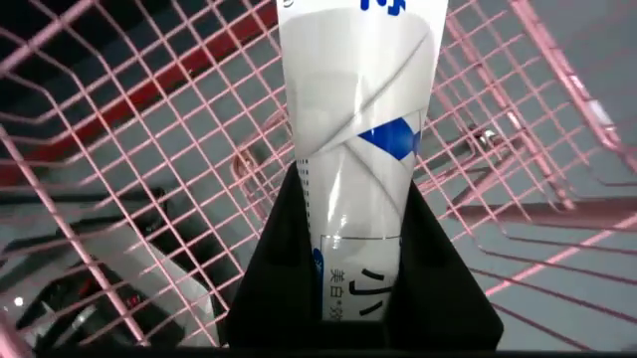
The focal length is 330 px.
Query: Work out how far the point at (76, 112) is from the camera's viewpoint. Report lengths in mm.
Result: 819
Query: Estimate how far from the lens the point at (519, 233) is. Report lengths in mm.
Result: 844
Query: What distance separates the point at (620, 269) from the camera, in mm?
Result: 811
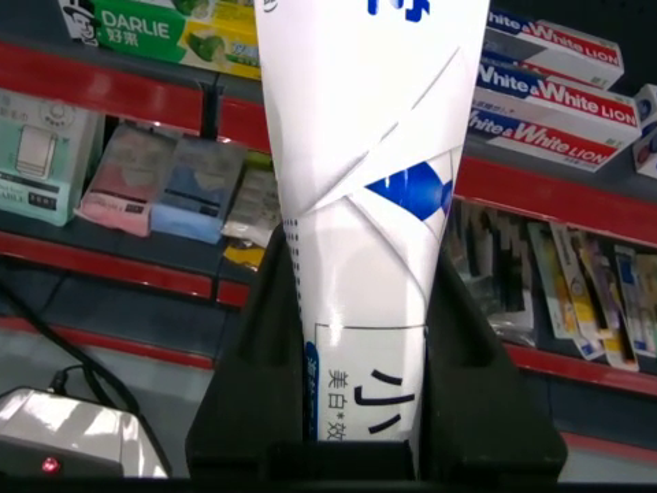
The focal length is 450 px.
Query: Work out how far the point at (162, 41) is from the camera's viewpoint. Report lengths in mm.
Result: 359
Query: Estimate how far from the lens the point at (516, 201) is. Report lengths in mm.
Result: 419
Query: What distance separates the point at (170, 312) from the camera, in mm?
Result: 1070
